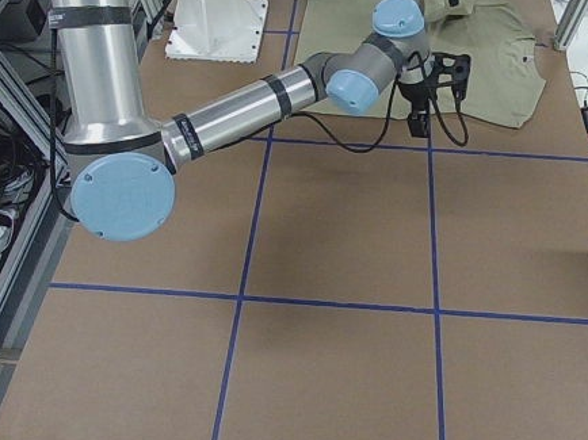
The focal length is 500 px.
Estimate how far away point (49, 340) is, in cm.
97.5
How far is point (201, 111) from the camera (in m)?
0.801
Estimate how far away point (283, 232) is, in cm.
110.6
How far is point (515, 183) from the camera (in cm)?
118.4
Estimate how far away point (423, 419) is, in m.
0.895
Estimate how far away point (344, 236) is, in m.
1.103
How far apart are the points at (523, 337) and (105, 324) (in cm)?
82.5
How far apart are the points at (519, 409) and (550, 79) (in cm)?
85.9
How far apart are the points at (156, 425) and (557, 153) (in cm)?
105.0
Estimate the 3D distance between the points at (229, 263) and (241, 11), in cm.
72.8
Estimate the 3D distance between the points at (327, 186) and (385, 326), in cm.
34.8
